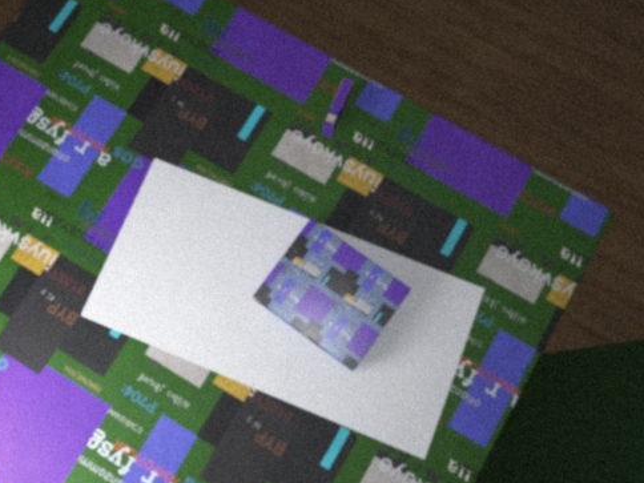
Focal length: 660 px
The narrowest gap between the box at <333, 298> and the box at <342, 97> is 114 millimetres.
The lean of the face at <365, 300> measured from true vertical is 90°.
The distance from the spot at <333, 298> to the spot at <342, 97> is 242 millimetres.
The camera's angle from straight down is 13°.
